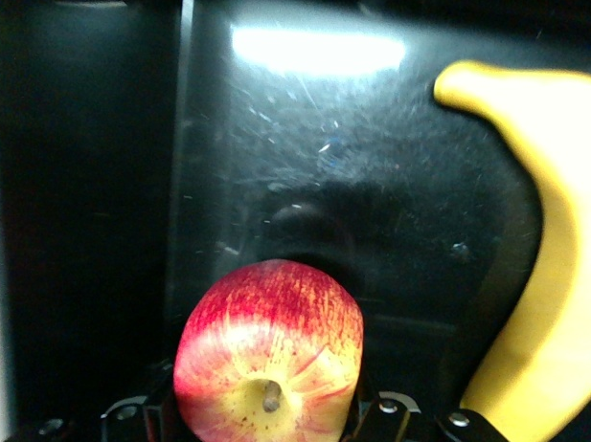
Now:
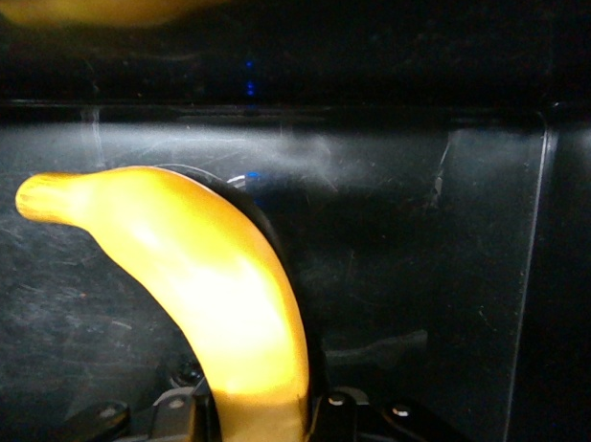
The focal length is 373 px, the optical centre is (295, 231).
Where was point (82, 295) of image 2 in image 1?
[397, 165]
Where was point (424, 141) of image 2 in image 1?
out of view
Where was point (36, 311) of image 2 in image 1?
[356, 171]
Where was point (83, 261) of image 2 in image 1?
[409, 136]
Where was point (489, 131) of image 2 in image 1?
out of view
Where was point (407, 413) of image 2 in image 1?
on the gripper
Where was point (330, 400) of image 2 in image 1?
on the gripper
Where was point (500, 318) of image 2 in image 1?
out of view
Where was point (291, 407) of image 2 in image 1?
out of view
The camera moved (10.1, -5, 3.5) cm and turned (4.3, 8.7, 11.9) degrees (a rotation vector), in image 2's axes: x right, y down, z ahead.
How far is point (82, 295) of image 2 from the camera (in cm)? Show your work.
Match in image 1: (397, 165)
Lens distortion: small
Corrected for the turn = (397, 165) rotated by (-4.3, -8.7, -11.9) degrees = (325, 182)
Shift in x = 325 - 82 = 243 px
Pixels from centre = 325 - 295 = 30 px
Depth = (focal length × move right - pixels from centre × move ahead) / shift = (373 × 10.1 - 30 × 3.5) / 243 = (3767.3 - 105) / 243 = 3662.3 / 243 = 15.1 cm
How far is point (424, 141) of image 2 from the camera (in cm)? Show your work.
Match in image 1: out of view, so can't triangulate
Depth by eye ≈ 14.6 cm
